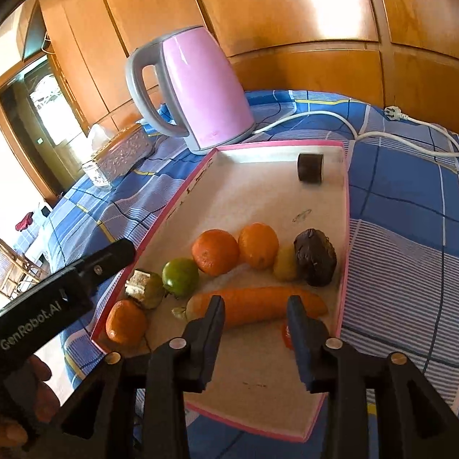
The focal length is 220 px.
the dark fruit at column 313, row 248 aperture needed:
3 cm
the carrot at column 246, row 305 to the green fruit at column 180, row 276 straight line:
6 cm
farther of the dark fruit at column 313, row 248 and the green fruit at column 180, row 276:
the green fruit
the dark fruit at column 313, row 248 length:
4 cm
